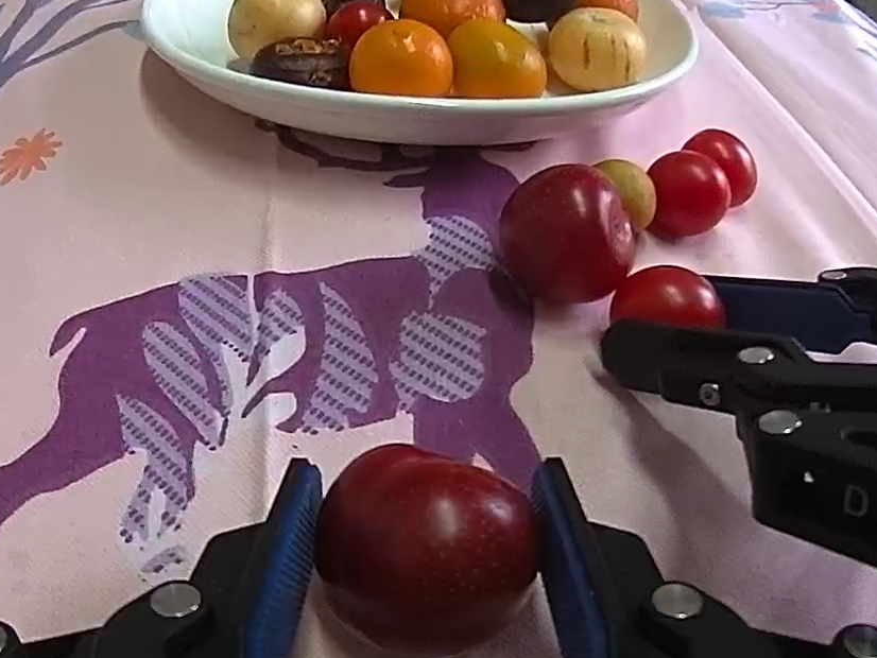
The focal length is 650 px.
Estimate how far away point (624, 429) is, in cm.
16.1
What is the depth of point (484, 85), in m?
0.219
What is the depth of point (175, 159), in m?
0.225
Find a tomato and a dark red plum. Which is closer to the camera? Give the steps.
Tomato: pixel (668, 297), depth ≈ 16.1 cm
Dark red plum: pixel (429, 557), depth ≈ 9.7 cm
Comparison: 9.7 < 16.1
Closer: dark red plum
